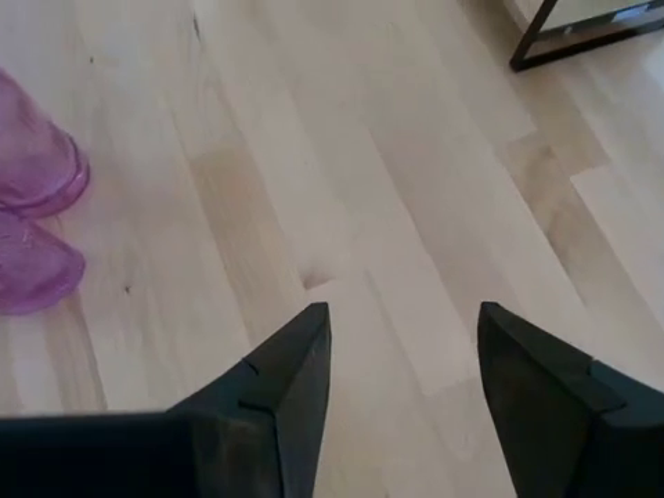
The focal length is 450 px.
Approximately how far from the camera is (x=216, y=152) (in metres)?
0.357

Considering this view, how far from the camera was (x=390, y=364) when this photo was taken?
0.999 feet

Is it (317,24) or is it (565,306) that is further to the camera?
(317,24)

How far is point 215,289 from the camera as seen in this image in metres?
0.321

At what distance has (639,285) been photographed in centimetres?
32.5

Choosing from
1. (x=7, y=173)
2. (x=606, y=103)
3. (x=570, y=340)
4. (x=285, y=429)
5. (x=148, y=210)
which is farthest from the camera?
(x=606, y=103)

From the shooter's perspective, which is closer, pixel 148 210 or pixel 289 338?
pixel 289 338

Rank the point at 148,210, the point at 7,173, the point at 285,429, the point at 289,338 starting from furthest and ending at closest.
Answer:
the point at 148,210, the point at 7,173, the point at 289,338, the point at 285,429

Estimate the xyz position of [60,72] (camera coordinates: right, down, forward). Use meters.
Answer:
(-0.220, -0.143, 0.380)

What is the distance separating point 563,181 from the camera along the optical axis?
0.355m

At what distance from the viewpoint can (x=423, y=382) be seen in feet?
0.985

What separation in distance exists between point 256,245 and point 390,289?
10.3 centimetres

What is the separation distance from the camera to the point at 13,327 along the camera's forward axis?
1.021 feet

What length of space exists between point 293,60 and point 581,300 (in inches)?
12.04

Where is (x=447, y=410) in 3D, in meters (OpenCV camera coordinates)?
(0.078, 0.108, 0.295)

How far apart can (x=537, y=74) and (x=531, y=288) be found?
0.204m

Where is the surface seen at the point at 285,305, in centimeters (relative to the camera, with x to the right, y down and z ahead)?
(-3.2, 3.9, 31.8)

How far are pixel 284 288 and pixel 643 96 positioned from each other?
36.7cm

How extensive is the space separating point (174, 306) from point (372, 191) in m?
0.166

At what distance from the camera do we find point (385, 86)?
38.3 centimetres

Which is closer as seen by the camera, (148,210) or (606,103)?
(148,210)

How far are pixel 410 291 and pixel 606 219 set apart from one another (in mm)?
175

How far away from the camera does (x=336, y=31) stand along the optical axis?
15.84 inches
